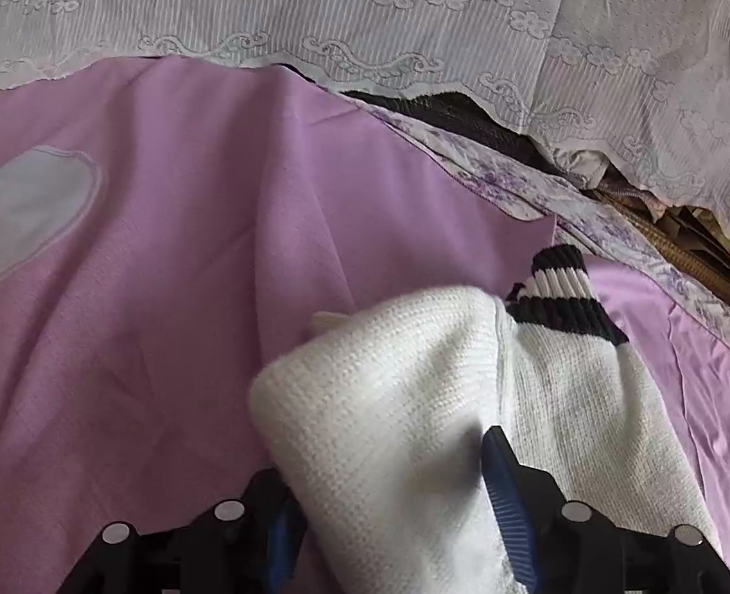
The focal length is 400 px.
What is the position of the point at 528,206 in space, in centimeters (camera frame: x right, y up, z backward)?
(17.1, 10.1, -39.0)

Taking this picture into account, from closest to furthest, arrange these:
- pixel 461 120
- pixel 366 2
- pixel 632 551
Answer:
pixel 632 551
pixel 366 2
pixel 461 120

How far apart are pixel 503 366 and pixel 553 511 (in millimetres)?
78

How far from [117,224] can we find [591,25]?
556 mm

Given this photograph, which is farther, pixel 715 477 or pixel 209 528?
pixel 715 477

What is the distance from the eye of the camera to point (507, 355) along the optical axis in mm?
149

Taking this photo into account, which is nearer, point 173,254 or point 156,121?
point 173,254

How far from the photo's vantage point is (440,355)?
0.131 meters

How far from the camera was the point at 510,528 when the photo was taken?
0.078 metres

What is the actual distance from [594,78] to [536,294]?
1.416ft

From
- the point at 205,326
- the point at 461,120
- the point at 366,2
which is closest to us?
the point at 205,326

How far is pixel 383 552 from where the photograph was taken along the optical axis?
0.085 m

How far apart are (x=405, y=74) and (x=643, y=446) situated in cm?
48.3

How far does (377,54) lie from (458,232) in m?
0.289

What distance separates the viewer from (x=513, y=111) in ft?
1.552

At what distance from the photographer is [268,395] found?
106 mm

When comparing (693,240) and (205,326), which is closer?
(205,326)

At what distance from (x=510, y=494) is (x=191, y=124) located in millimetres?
326

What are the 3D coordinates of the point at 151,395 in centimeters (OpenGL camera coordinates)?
(-8.7, -3.7, -14.0)

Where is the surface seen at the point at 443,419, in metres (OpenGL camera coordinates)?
(0.024, -0.038, -0.116)

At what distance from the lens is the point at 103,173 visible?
0.710ft

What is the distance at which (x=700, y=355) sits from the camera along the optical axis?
1.113 ft

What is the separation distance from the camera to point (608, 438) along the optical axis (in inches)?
5.08
